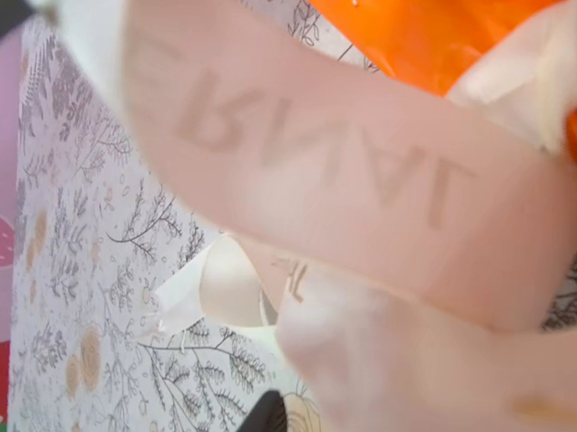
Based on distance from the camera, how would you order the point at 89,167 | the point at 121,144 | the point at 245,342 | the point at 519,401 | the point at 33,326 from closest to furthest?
the point at 519,401 < the point at 245,342 < the point at 121,144 < the point at 89,167 < the point at 33,326

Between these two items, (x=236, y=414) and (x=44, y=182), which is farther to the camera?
(x=44, y=182)

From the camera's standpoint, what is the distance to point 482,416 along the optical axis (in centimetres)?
6.3

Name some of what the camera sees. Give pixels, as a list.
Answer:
- cream ribbon (338, 164)

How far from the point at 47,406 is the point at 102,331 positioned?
134 mm

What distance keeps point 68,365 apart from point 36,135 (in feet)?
0.83

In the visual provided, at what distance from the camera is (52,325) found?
1.376 feet

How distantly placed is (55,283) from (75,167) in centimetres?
9.4

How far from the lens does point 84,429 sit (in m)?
0.34

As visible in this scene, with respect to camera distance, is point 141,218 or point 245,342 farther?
point 141,218

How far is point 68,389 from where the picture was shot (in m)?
0.38

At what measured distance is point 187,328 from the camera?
232 mm

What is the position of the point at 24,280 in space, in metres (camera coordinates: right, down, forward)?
(-0.251, 0.055, 0.510)

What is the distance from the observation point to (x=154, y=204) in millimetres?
273

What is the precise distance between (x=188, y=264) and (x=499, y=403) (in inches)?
6.61

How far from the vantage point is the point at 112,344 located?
0.31 meters

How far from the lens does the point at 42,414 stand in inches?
16.81

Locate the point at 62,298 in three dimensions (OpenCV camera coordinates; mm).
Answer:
(-171, 58, 404)
